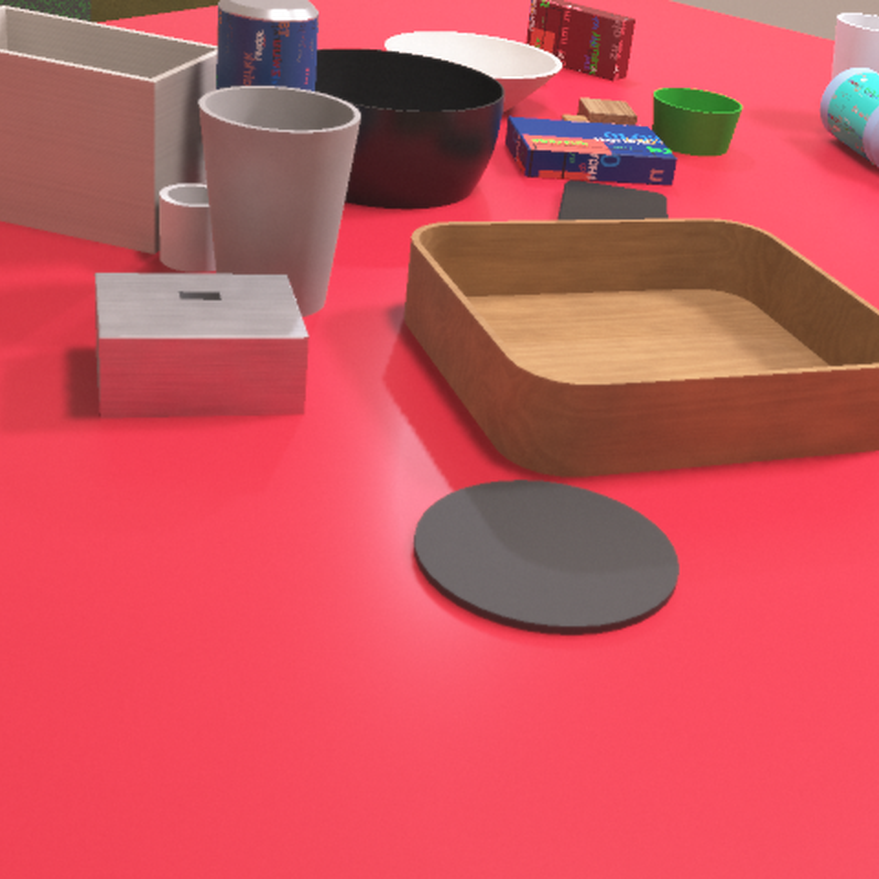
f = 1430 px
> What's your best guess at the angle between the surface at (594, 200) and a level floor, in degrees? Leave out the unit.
0
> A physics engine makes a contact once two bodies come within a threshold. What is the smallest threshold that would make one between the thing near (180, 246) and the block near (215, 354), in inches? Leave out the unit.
4
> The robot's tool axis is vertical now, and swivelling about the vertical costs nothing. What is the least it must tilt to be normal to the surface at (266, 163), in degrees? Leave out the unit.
83
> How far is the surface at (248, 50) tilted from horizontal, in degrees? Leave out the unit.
90
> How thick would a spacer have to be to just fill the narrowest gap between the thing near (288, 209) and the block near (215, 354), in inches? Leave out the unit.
1
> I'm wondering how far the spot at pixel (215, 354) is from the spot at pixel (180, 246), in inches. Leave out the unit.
7
